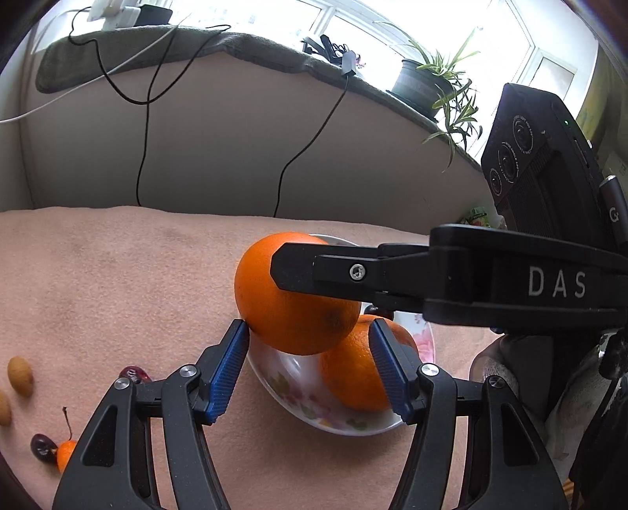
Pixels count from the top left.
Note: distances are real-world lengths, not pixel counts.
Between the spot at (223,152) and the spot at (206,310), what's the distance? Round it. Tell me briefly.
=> Straight line: 25 centimetres.
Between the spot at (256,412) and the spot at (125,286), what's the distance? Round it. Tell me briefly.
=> Straight line: 14 centimetres.
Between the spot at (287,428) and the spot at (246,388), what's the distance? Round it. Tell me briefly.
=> Straight line: 4 centimetres.
